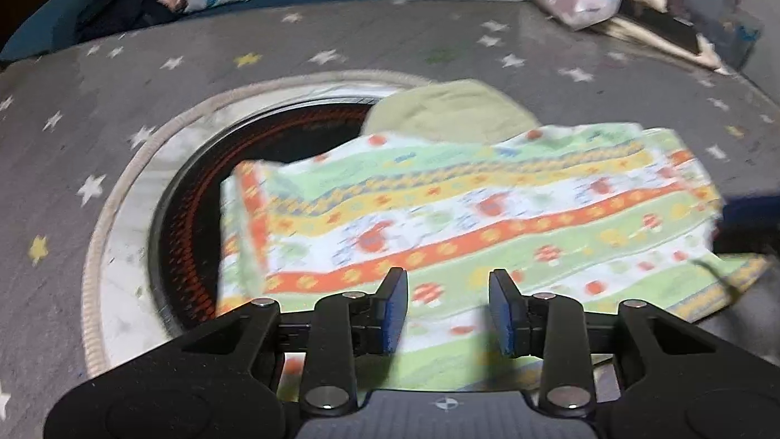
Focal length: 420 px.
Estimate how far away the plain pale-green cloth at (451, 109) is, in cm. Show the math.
True size ~ 11.7 cm
Edges: (376, 103), (535, 117)
Size in pixels = sqrt((535 - 376)**2 + (117 - 103)**2) = 160 px
Distance = focal length * true size / size in pixels = 420 * 11.7 / 160 = 30.7 cm
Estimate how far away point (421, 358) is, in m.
0.15
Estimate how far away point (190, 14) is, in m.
1.17
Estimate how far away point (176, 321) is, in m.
0.17
